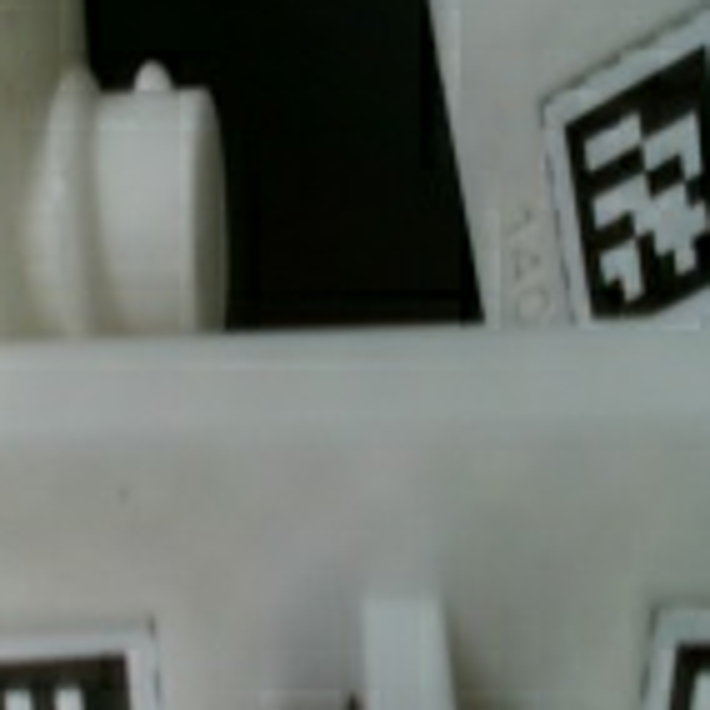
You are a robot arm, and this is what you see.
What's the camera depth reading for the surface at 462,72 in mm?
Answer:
112
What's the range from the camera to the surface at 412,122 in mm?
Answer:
126
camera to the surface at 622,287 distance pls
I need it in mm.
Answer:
116
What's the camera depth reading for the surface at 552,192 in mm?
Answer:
114
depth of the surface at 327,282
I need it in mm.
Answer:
131
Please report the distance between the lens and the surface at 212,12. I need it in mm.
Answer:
124
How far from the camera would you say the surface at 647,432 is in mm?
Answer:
70
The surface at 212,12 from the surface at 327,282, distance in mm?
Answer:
30
